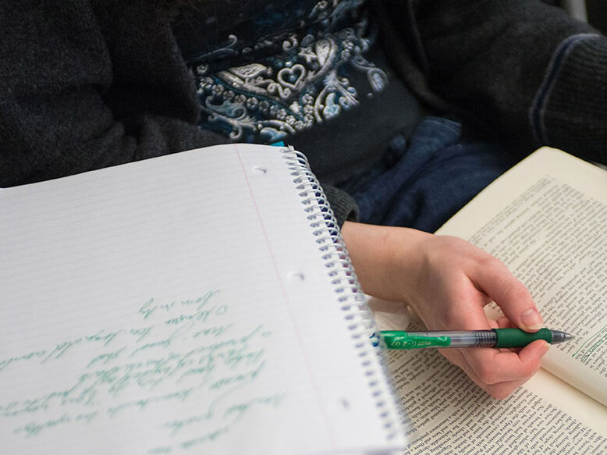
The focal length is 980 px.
- Not the length, the width: how wide is the metal spiral binding (metres)? Reply in plain English.
- 0.013 metres wide.
- Tell me: the metal spiral binding or the green pen at pixel (470, 339), which is nearer the camera? Reply in plain English.
- The metal spiral binding is closer to the camera.
- will need to grip the green pen at pixel (470, 339), how wide is it
(Unit: metres) Reply in plain English.
- Around 0.010 metres, I'd say.
